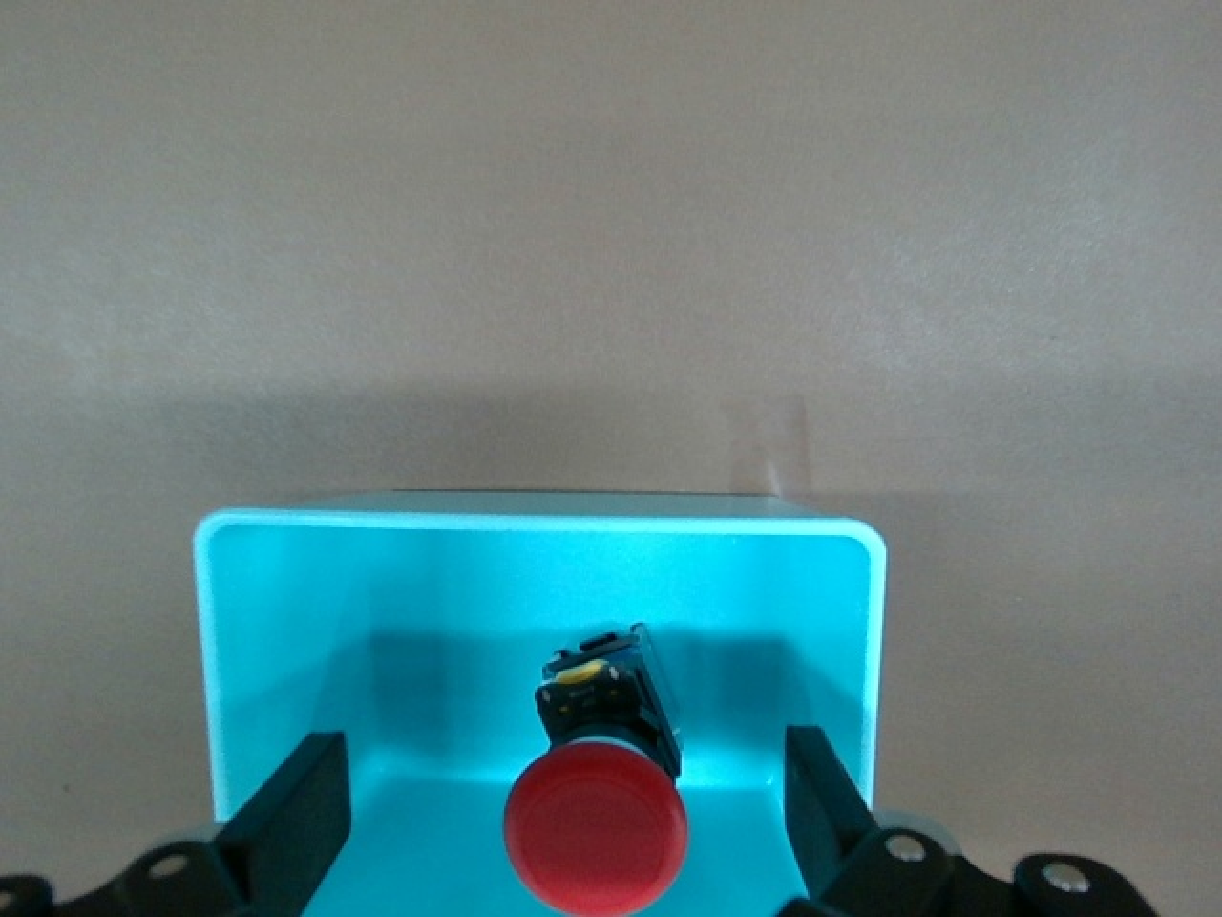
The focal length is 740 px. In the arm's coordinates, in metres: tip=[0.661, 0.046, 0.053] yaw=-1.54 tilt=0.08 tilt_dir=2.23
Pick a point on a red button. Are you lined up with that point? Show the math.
Red button: pixel (594, 833)
Spot straight below the gripper: (570, 746)
Error right in the picture ≈ 0.007 m
Error up in the picture ≈ -0.008 m
Picture right, in the arm's axes = (cos(yaw), sin(yaw)) = (cos(-1.54), sin(-1.54)) = (0.031, -1.000)
Picture up, in the arm's axes = (-sin(yaw), cos(yaw)) = (1.000, 0.031)
Move = error right · picture right + error up · picture up = 0.007 · (0.031, -1.000) + (-0.008) · (1.000, 0.031) = (-0.008, -0.007) m
Target = tip + move = (0.661, 0.046) + (-0.008, -0.007) = (0.653, 0.039) m
Length of the move = √((-0.008)² + (-0.007)²) = 0.011 m
Lined up (within 0.02 m)? 0.011 < 0.02, so yes
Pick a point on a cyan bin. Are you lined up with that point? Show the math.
Cyan bin: pixel (249, 629)
Spot straight below the gripper: (570, 746)
Error right in the picture ≈ -0.073 m
Error up in the picture ≈ 0.027 m
Picture right, in the arm's axes = (cos(yaw), sin(yaw)) = (cos(-1.54), sin(-1.54)) = (0.031, -1.000)
Picture up, in the arm's axes = (-sin(yaw), cos(yaw)) = (1.000, 0.031)
Move = error right · picture right + error up · picture up = -0.073 · (0.031, -1.000) + 0.027 · (1.000, 0.031) = (0.025, 0.074) m
Target = tip + move = (0.661, 0.046) + (0.025, 0.074) = (0.686, 0.120) m
Length of the move = √(0.025² + 0.074²) = 0.078 m
Lined up (within 0.02 m)? 0.078 ≥ 0.02, so no
